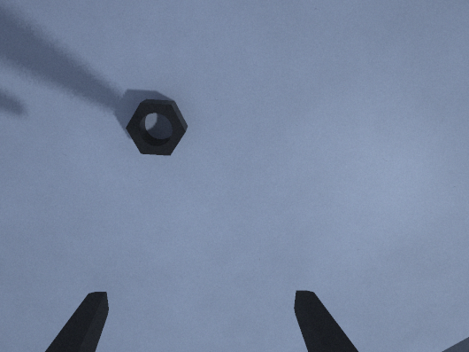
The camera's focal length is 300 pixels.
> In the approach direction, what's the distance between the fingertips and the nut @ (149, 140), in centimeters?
About 10.8 cm
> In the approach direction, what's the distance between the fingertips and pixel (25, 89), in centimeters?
About 12.1 cm
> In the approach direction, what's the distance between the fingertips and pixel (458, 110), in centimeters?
About 11.1 cm
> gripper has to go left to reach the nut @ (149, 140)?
Yes
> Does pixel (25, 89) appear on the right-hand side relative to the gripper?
No
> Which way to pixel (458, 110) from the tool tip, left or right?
Right
